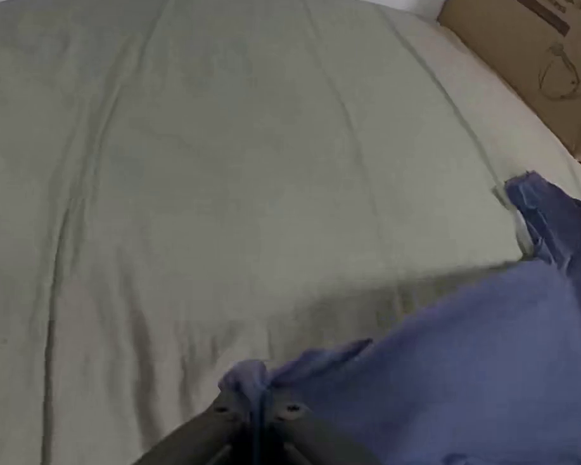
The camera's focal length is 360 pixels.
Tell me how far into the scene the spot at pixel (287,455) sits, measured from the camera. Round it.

8cm

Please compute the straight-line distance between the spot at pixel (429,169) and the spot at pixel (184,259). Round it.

30cm

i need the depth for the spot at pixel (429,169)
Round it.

41cm

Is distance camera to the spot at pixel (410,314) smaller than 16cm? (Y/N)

N

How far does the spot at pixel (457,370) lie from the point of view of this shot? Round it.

23cm

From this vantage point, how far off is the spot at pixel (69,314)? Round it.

22cm

